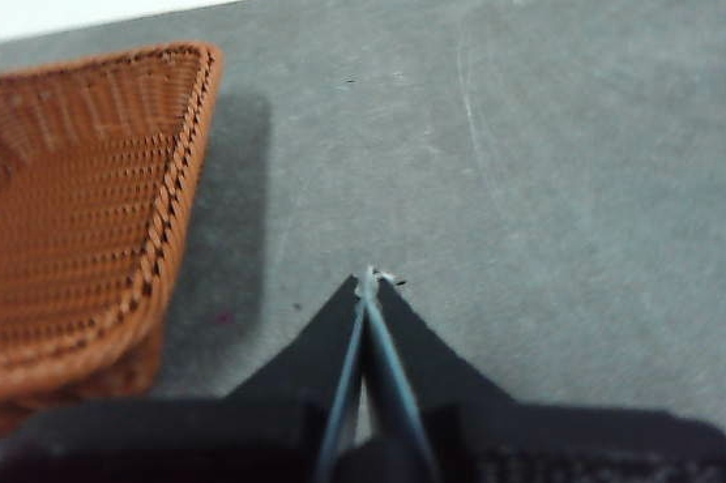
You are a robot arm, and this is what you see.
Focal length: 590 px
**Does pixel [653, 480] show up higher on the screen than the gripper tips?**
no

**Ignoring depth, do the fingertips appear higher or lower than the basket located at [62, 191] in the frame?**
lower

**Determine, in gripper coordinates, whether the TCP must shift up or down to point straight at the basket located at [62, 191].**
down

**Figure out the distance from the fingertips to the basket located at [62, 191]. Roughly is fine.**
approx 32cm

